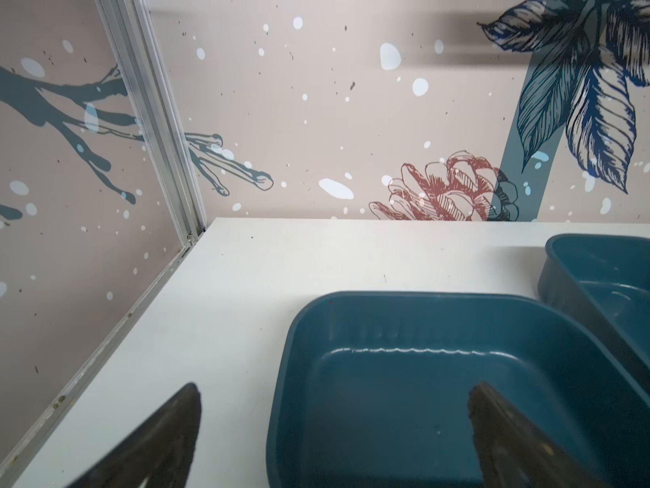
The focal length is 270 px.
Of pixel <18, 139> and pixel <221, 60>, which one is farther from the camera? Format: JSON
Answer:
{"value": "pixel <221, 60>"}
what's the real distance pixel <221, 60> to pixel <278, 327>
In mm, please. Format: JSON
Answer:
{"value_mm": 367}
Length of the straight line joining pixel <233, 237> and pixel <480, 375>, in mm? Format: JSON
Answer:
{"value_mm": 383}
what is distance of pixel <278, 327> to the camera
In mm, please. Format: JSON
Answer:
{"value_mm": 310}
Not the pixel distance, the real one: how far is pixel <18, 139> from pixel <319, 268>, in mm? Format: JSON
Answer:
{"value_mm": 334}
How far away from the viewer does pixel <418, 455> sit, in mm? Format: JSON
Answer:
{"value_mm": 206}
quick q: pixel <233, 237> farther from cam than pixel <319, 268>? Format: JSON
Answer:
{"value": true}
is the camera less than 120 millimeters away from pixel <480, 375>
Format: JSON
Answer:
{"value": false}
